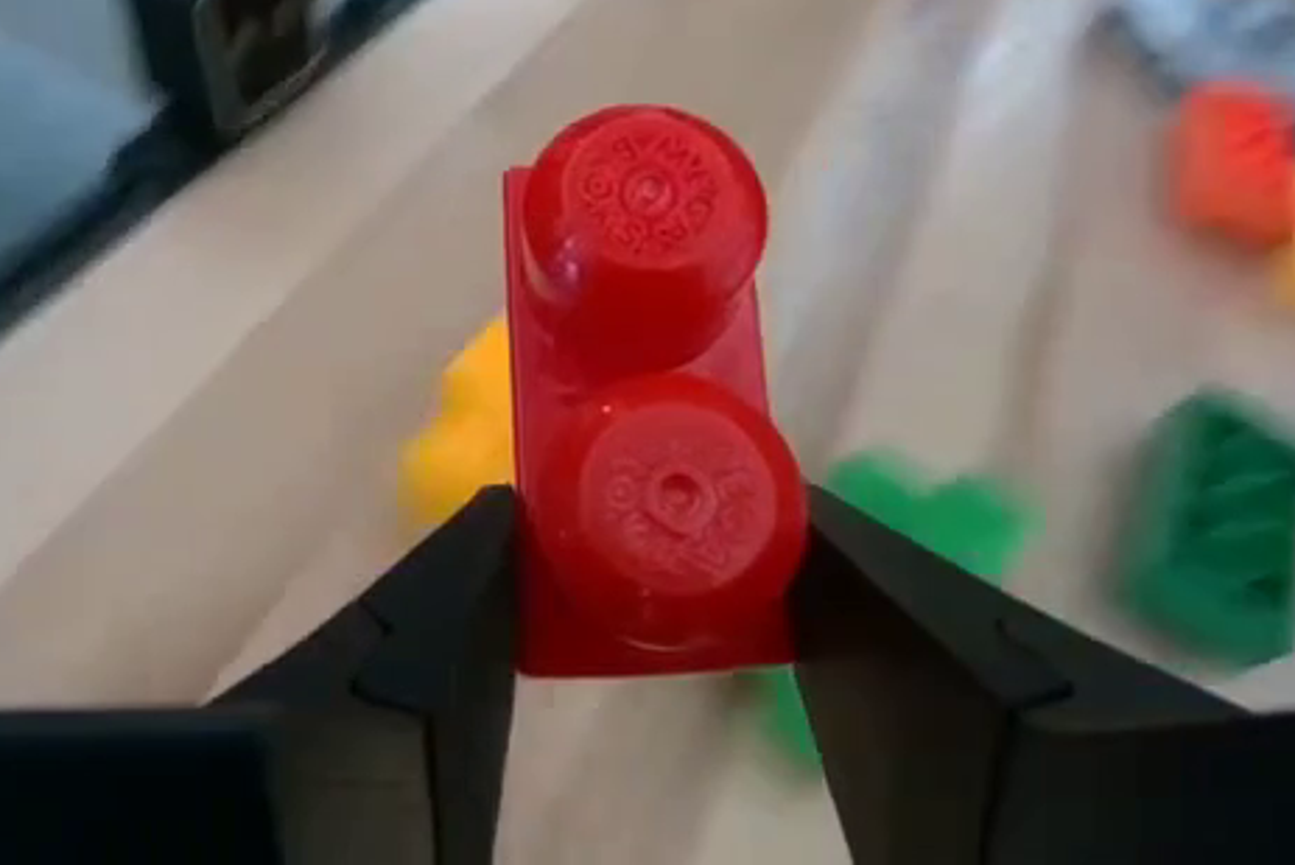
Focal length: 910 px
After the red two-stud plastic brick at <655, 463> and the green brick at <1220, 505> trade places, the green brick at <1220, 505> ends up on which side of where it started in the image, left or right?
left

Is the sign of range_to(the red two-stud plastic brick at <655, 463>) minus range_to(the green brick at <1220, 505>) negative or positive?
negative

If the camera may only move in a straight line, which of the red two-stud plastic brick at <655, 463> or the green brick at <1220, 505> is the shorter trip to bump?
the red two-stud plastic brick

Suppose a coordinate system puts the red two-stud plastic brick at <655, 463> at a higher x than the green brick at <1220, 505>. Toward which image side, right or left, does x increase?
left

